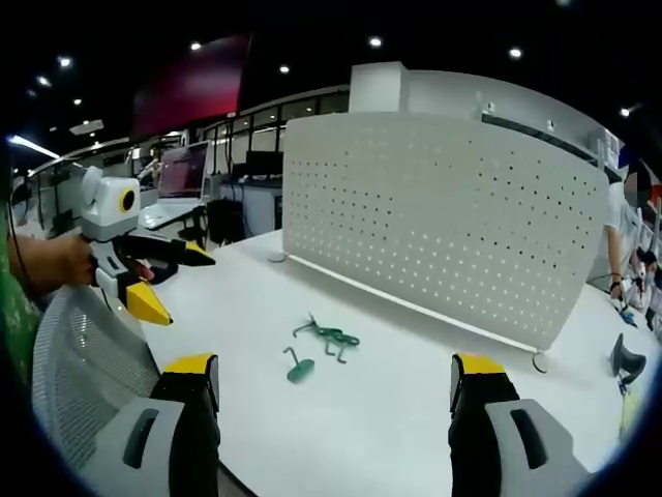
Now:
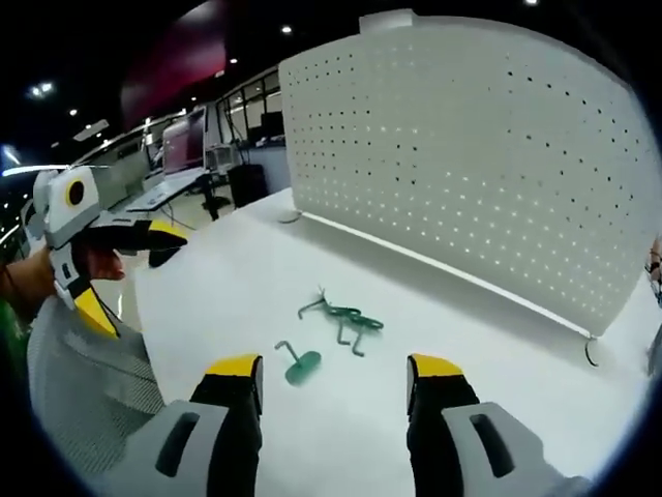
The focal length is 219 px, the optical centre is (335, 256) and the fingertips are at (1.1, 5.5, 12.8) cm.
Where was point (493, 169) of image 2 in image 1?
[456, 229]
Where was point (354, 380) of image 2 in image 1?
[340, 381]
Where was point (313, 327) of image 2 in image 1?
[306, 343]
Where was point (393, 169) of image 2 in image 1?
[370, 226]
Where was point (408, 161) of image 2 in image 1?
[382, 220]
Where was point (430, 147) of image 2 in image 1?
[404, 210]
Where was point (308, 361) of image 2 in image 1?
[305, 366]
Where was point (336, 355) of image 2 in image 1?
[325, 362]
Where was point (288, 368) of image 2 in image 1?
[290, 369]
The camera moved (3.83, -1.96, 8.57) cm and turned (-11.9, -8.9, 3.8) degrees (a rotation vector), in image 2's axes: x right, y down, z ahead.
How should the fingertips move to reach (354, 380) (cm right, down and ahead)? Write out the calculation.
Match in image 1: (340, 381)
Lens distortion: significant, but it mostly cancels in the depth
With the camera's turn undone = (340, 381) rotated by (11.9, 8.9, -3.8) degrees = (379, 326)
Parallax in y = 326 - 380 = -54 px
Pixels from centre = 326 - 256 = 70 px
Depth = (focal length × move down - pixels from centre × move ahead) / parallax = (219 × (-1.96) - 70 × 8.57) / (-54) = (-429.24 - 599.9) / (-54) = -1029.14 / (-54) = 19.1 cm
Right of the camera ≈ 1.9 cm
Down from the camera ≈ 12.3 cm
From the fingertips = (right, down, depth) - fingertips = (1.9, 12.3, 19.1) - (1.1, 5.5, 12.8) = (0.8, 6.8, 6.3) cm
Would the fingertips close on that exact spot? no
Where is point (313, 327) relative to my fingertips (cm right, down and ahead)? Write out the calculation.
Match in image 1: (306, 343)
Lens distortion: too large to triangulate
Depth by eye ≈ 25.5 cm
Right of the camera ≈ -2.6 cm
Down from the camera ≈ 8.7 cm
From the fingertips = (right, down, depth) - fingertips = (-2.6, 8.7, 25.5) - (1.1, 5.5, 12.8) = (-3.7, 3.2, 12.7) cm
Would the fingertips close on that exact spot? no
